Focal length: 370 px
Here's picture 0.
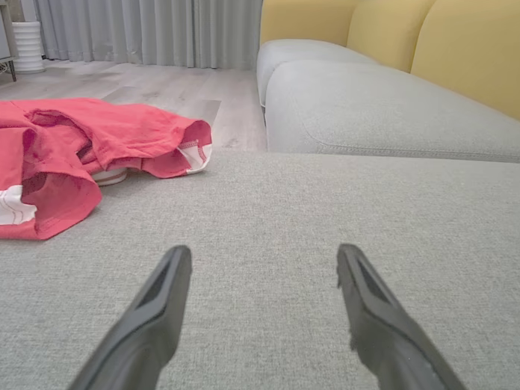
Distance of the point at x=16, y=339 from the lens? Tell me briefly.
That's 189 mm.

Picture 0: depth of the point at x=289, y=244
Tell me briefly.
Its depth is about 268 mm.

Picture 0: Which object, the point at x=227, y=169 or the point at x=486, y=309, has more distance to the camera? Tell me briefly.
Probably the point at x=227, y=169.

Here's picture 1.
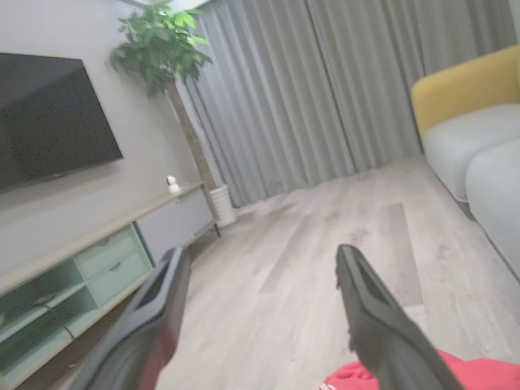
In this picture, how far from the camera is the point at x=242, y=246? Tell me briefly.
2622 mm from the camera.

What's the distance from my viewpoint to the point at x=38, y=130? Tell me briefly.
About 2091 mm from the camera.

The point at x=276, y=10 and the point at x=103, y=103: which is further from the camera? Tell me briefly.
Farther: the point at x=276, y=10

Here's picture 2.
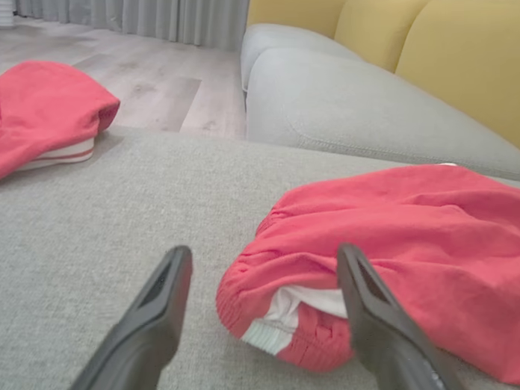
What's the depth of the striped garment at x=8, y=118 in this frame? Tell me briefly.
About 324 mm.

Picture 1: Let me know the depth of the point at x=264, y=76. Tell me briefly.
I'd estimate 3813 mm.

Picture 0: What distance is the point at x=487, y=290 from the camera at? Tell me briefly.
233 mm or so.

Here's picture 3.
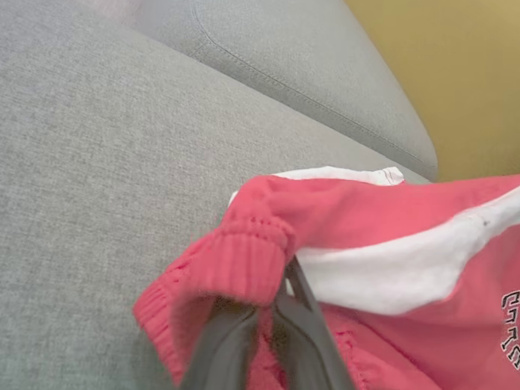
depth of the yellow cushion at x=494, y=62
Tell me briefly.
Estimated at 752 mm.

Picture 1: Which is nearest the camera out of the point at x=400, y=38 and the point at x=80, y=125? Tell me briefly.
The point at x=80, y=125 is in front.

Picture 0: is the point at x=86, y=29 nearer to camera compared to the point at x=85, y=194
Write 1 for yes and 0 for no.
0

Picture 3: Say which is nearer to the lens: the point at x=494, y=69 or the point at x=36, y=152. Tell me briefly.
The point at x=36, y=152, it seems.

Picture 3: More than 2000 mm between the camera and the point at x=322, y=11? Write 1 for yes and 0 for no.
0

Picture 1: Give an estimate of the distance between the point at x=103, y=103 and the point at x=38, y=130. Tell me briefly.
About 769 mm, straight-line.

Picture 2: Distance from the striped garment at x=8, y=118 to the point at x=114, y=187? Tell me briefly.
Best guess: 128 mm.

